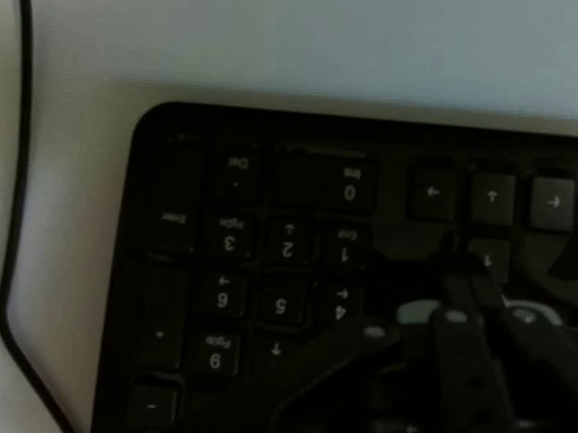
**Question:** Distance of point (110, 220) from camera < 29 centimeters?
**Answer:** yes

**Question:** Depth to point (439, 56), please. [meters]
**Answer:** Estimated at 0.205 meters.

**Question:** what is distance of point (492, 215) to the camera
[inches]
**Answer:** Approximately 7.2 inches.

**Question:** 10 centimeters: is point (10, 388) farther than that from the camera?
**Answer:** yes

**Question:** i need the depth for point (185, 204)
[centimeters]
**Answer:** It's about 19.7 centimeters away.

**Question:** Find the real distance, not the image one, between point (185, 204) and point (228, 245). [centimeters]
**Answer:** I get 2.0 centimeters.

